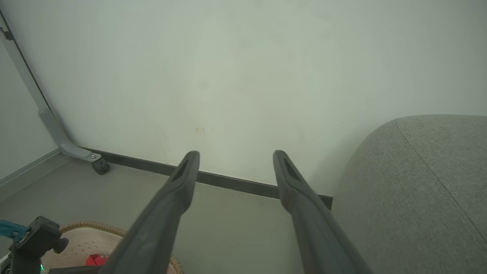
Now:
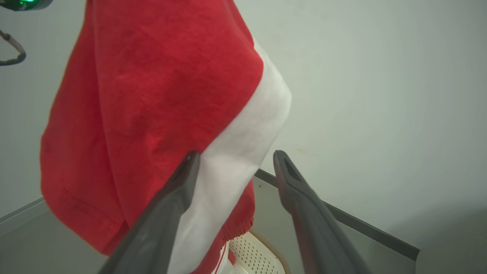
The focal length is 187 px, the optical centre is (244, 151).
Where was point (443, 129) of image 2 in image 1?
[307, 58]
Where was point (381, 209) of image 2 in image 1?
hidden
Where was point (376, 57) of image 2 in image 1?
out of view
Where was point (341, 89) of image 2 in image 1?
[201, 35]
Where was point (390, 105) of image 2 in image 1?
[253, 43]
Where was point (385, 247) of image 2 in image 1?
hidden
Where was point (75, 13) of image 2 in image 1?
out of view
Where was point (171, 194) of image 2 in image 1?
on the gripper
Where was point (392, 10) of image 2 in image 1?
out of view
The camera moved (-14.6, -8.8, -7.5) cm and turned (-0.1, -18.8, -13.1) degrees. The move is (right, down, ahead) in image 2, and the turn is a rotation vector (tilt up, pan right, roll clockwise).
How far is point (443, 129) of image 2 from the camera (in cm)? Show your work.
In image 1: (307, 58)
Lens distortion: too large to triangulate
Depth ≈ 36.1 cm
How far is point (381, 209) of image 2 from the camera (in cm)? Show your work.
In image 1: hidden, so can't triangulate
Depth ≈ 52.3 cm
